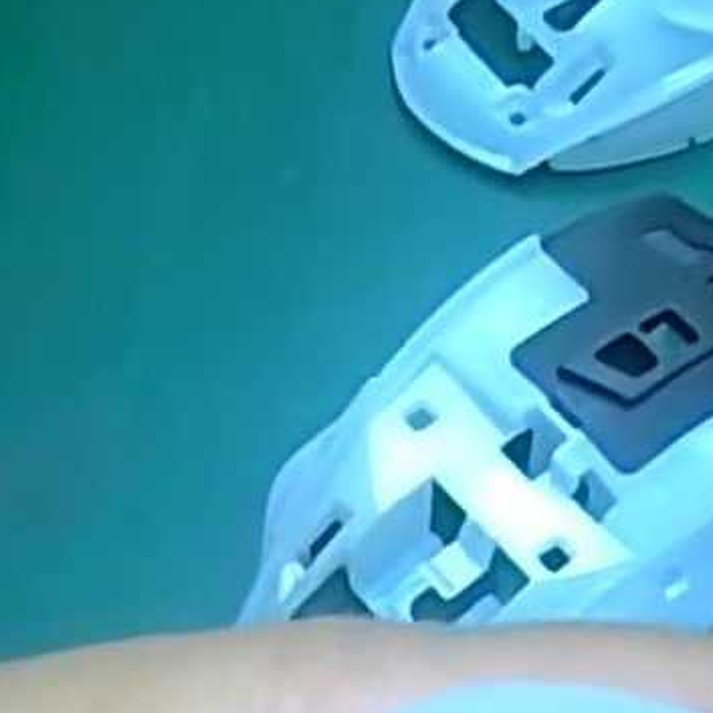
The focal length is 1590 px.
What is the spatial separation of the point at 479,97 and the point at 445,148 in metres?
0.011

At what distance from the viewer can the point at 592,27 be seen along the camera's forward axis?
27.2 cm

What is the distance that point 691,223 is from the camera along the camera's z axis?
261 millimetres

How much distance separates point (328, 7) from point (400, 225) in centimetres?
5.4

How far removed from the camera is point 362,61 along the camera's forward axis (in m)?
0.300

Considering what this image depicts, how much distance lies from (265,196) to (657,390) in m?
0.097

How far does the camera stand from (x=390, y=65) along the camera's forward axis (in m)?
0.294

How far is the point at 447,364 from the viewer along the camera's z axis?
23.2cm

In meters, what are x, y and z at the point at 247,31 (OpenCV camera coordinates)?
(-0.021, -0.064, 0.315)

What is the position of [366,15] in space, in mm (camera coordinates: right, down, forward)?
(2, -66, 308)

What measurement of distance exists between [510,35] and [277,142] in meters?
0.048

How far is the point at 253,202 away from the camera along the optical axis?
293mm

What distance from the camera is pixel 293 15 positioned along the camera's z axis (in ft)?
1.035

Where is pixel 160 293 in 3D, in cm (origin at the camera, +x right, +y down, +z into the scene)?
(-3.4, -1.1, 28.2)

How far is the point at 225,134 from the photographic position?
0.991ft

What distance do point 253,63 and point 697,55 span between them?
0.088 m

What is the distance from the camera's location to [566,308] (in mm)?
234

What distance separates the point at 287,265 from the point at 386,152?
0.092ft
